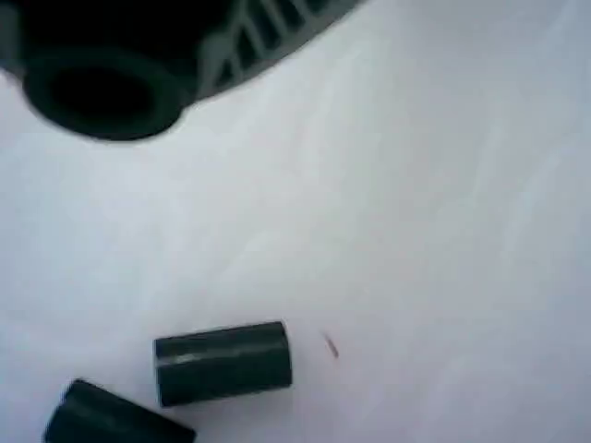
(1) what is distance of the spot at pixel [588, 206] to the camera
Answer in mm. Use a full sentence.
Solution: The distance from the camera to the spot at pixel [588, 206] is 276 mm.
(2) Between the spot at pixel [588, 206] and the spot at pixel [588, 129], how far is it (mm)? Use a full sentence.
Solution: The distance separating the spot at pixel [588, 129] and the spot at pixel [588, 206] is roughly 50 mm.
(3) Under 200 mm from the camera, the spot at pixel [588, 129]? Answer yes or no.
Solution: No.
